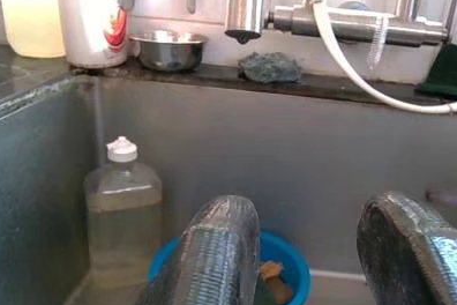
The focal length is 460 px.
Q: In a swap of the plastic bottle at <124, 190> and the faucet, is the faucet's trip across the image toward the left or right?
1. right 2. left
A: 2
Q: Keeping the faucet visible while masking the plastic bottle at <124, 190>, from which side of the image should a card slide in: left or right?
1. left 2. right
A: 1
